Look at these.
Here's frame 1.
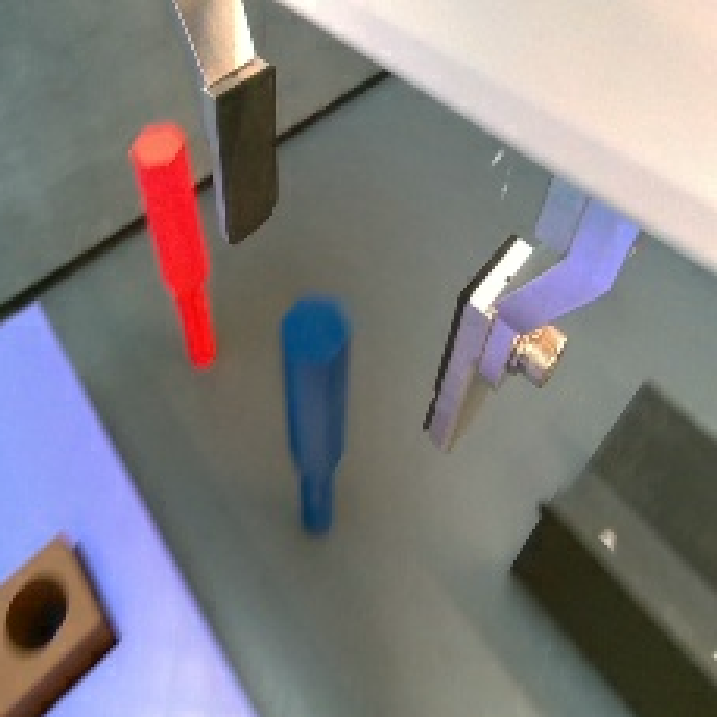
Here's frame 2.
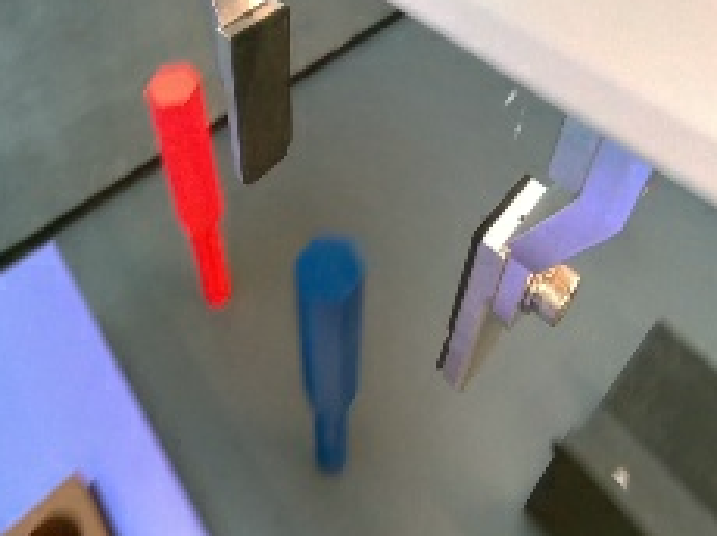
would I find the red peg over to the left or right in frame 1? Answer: left
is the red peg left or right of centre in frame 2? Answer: left
